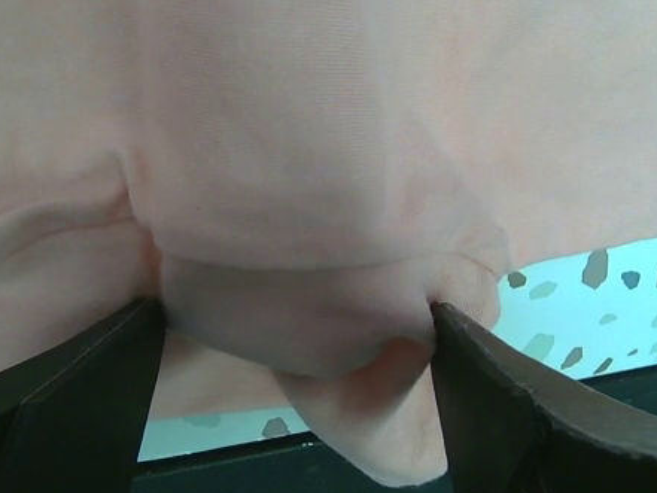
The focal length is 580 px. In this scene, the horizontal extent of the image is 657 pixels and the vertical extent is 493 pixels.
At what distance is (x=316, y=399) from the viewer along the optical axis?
0.161m

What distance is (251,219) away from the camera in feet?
0.416

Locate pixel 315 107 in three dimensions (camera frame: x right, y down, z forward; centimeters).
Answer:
(-0.3, -2.9, 12.0)

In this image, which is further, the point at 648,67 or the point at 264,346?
the point at 648,67

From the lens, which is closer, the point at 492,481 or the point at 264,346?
the point at 492,481

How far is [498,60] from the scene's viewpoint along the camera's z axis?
153 mm

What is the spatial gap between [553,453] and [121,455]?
87 millimetres

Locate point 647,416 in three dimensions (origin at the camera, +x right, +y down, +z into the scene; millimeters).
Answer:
(44, 23, 81)

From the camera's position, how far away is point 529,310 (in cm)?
20.7

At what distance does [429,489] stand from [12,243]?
17.5 centimetres

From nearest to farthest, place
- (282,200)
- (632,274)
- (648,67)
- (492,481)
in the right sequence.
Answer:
(492,481)
(282,200)
(648,67)
(632,274)

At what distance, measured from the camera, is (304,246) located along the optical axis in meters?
0.131

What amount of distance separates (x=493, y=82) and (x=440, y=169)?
1.09 inches

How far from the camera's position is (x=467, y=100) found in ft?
0.511

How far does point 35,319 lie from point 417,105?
0.348 feet

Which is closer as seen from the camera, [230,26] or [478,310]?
[230,26]

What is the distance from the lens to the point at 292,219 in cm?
12.8

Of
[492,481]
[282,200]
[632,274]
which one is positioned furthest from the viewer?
[632,274]

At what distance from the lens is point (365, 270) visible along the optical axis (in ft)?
0.451

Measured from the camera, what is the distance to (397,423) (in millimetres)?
161

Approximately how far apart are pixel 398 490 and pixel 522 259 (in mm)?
99

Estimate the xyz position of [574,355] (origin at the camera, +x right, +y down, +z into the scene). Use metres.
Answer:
(0.096, 0.042, 0.228)

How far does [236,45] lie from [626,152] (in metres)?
0.136
